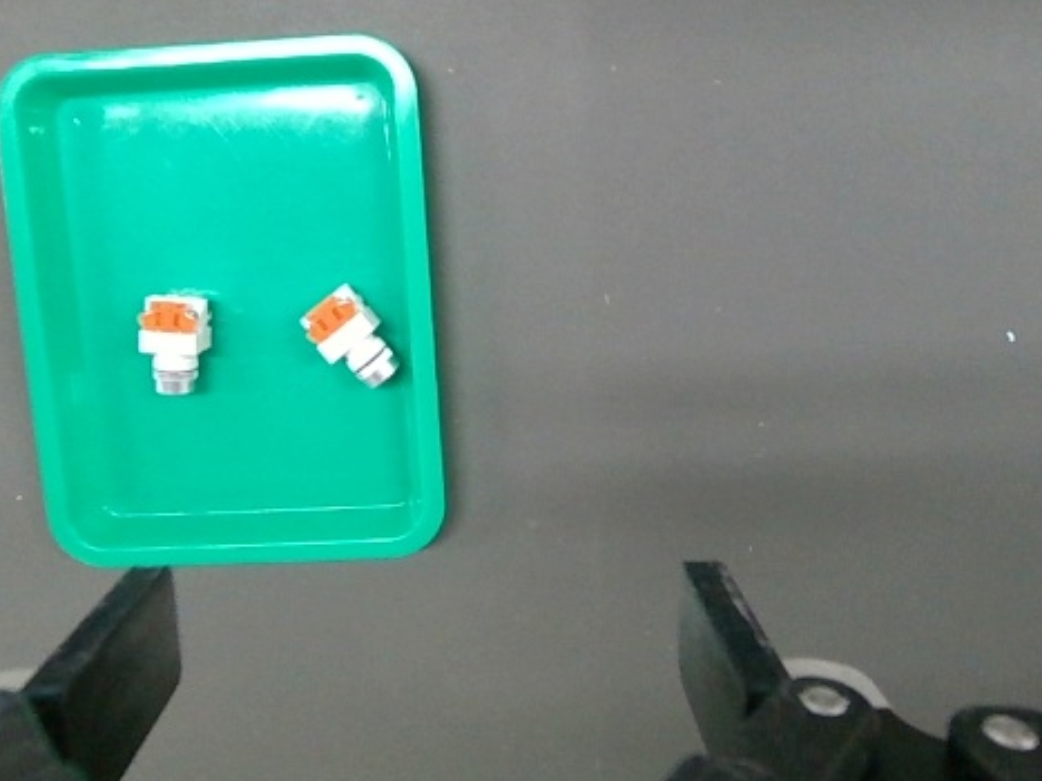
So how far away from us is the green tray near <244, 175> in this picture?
roughly 0.561 m
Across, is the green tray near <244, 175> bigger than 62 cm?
no
